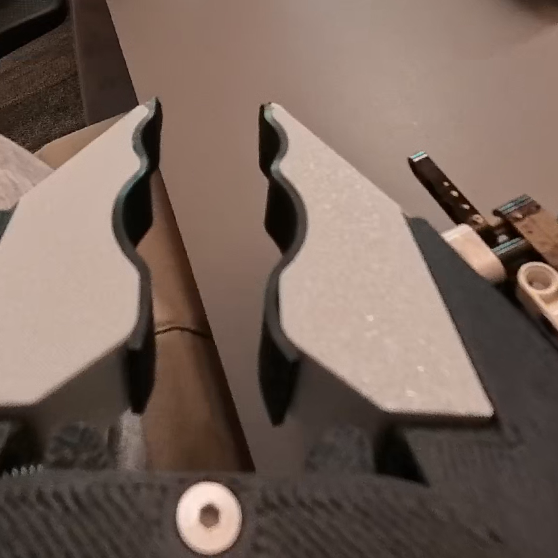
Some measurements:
I'm trying to tell which is farther from the camera, the surface at (290, 75) or the surface at (38, 425). Answer: The surface at (290, 75).
How far does the camera sit from the surface at (105, 101)? Answer: Approx. 472 millimetres.
How far into the scene is the surface at (84, 36), counting from the camera? Answer: Approx. 393 millimetres.
How far does the camera sit from the surface at (313, 366)? Answer: Approx. 74 millimetres.
What depth would a depth sensor at the camera report for the surface at (515, 445)? Answer: Approx. 70 millimetres.
Straight-line distance, the surface at (290, 75) to the surface at (313, 366)? Answer: Approx. 179 millimetres.
